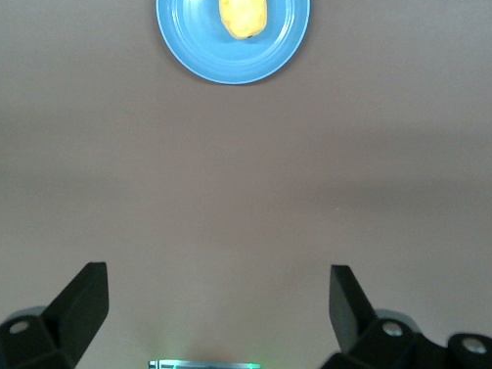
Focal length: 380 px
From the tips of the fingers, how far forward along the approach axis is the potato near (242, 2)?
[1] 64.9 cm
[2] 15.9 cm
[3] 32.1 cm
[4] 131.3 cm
3
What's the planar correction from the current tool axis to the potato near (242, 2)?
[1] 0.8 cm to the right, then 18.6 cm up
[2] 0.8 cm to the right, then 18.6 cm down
1
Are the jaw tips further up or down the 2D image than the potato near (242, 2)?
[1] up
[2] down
2
